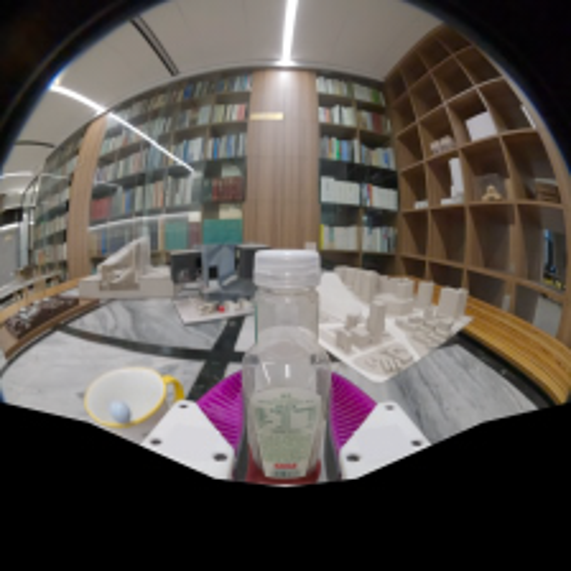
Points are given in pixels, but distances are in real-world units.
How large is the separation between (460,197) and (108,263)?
231.3 centimetres

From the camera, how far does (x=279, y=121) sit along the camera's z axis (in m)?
1.950

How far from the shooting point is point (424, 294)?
27.88 inches

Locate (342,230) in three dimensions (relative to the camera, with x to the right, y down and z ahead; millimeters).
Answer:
(600, -571, 2254)

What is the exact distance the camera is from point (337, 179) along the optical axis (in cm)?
230.6

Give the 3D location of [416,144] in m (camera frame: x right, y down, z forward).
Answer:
(1.597, -1.719, 1.936)

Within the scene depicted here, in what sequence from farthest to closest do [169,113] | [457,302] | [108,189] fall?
1. [108,189]
2. [169,113]
3. [457,302]

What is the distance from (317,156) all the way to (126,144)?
249.0 centimetres

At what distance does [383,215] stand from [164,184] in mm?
2612

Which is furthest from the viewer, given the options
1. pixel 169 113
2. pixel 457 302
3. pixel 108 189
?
pixel 108 189

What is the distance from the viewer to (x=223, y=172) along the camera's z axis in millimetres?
2286

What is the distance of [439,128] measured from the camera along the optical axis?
139.8 cm

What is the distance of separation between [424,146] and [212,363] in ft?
7.843

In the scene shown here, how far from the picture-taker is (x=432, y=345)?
424 mm

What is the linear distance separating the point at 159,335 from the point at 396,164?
2762 millimetres

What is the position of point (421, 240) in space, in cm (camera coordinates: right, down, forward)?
(162.1, -52.5, 226.8)

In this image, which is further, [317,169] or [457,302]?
[317,169]

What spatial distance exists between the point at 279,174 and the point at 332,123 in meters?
0.907

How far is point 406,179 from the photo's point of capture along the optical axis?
2095 mm

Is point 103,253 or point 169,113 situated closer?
point 169,113

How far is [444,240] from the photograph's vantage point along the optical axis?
1.759 metres

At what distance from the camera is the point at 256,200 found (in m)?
2.126

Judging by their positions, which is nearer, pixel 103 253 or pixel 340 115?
pixel 340 115
